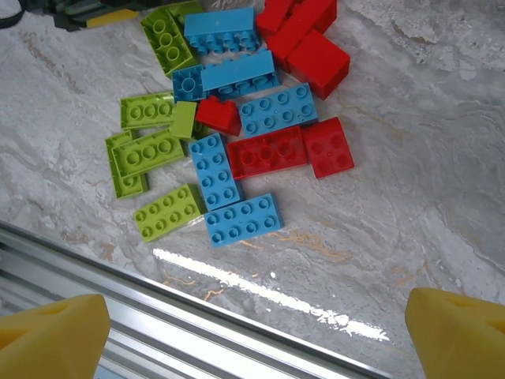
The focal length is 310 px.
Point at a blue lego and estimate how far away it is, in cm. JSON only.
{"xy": [245, 219], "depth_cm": 26.4}
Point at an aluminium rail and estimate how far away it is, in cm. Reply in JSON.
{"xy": [158, 316], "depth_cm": 30.5}
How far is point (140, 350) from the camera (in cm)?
30.7
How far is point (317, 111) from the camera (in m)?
0.270
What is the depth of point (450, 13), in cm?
24.6
